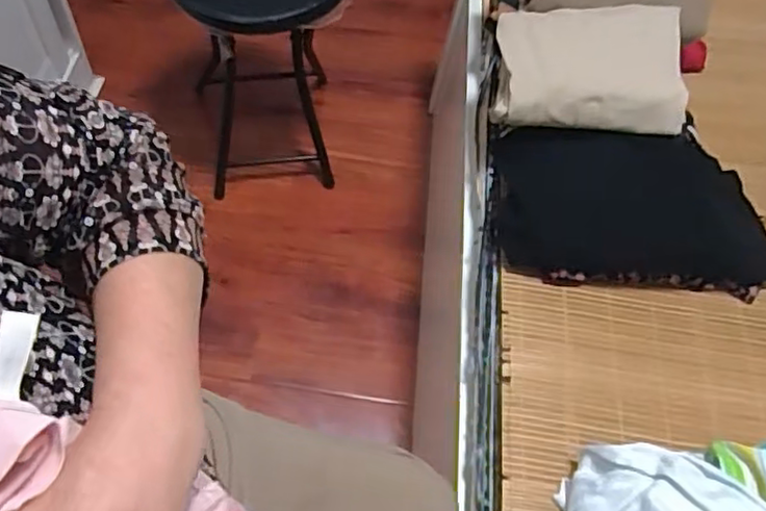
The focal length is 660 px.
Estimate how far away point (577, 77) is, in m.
0.755
